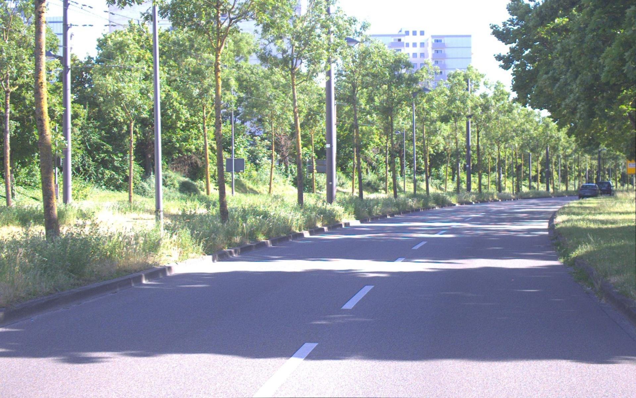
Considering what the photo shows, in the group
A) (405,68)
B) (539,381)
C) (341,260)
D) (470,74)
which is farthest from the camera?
(470,74)

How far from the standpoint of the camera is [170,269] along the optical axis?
17441mm

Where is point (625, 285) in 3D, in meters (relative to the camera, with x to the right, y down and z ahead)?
(4.18, 1.21, 15.32)

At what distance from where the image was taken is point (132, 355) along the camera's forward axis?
32.9 ft

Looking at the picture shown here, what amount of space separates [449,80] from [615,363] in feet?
181

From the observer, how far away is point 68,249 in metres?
14.5

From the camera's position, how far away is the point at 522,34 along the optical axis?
47.2 m

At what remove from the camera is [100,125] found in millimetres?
78059

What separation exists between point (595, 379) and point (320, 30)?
88.1ft

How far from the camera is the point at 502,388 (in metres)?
8.55

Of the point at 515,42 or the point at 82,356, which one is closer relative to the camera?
the point at 82,356

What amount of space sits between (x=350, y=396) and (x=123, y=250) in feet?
30.4

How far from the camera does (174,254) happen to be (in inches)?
743

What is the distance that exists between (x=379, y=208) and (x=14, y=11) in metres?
15.2

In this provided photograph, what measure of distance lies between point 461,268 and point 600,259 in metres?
2.45

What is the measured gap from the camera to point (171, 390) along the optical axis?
837cm

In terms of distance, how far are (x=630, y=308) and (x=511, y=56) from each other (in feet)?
115

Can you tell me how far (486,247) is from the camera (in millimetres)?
25674

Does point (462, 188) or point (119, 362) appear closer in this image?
point (119, 362)

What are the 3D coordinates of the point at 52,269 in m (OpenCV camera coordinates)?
(-3.35, 0.94, 14.46)

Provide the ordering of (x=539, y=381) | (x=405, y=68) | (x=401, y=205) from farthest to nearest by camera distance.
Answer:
(x=401, y=205) > (x=405, y=68) > (x=539, y=381)

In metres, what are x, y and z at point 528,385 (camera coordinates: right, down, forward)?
(1.65, 1.46, 8.81)

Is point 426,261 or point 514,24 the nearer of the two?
point 426,261
